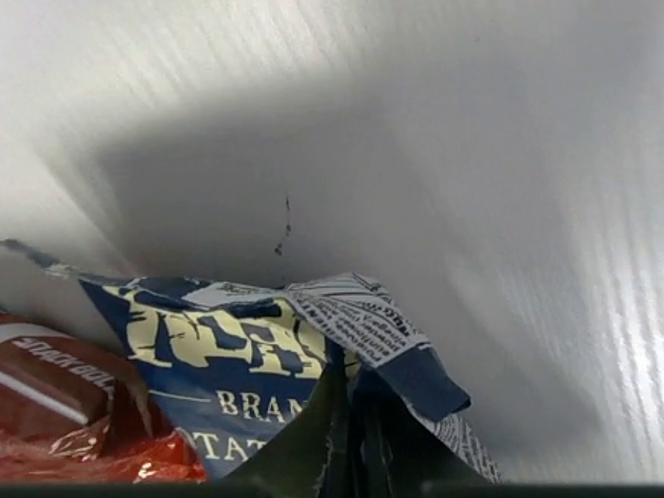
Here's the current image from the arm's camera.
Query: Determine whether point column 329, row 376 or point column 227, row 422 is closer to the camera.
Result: Depth-wise, of point column 329, row 376 and point column 227, row 422, the nearer is point column 329, row 376.
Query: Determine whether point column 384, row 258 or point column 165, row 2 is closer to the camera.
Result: Depth-wise, of point column 384, row 258 and point column 165, row 2, the nearer is point column 165, row 2.
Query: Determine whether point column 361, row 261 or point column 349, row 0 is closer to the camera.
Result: Depth-wise, of point column 361, row 261 and point column 349, row 0, the nearer is point column 349, row 0.
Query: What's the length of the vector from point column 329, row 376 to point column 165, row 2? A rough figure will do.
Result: The 3D distance between point column 329, row 376 and point column 165, row 2 comes to 92 millimetres.
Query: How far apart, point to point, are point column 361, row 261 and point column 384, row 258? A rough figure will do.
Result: The actual distance between point column 361, row 261 and point column 384, row 258 is close to 7 millimetres.
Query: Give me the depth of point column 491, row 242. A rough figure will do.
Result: The camera is separated from point column 491, row 242 by 156 millimetres.
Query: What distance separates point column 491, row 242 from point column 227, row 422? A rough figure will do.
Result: In the real scene, point column 491, row 242 and point column 227, row 422 are separated by 92 millimetres, point to point.
